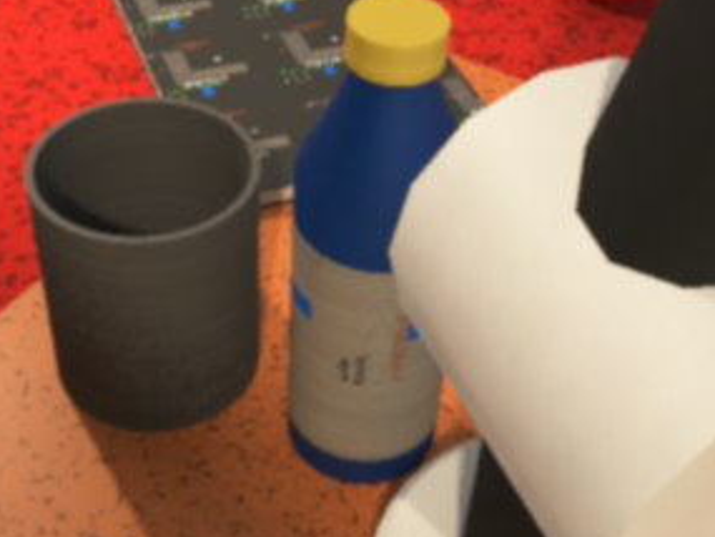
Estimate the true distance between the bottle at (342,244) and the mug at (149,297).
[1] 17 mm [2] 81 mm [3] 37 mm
[2] 81 mm
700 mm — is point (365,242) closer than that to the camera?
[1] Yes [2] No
[1] Yes
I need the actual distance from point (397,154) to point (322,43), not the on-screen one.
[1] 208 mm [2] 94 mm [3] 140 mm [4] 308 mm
[4] 308 mm
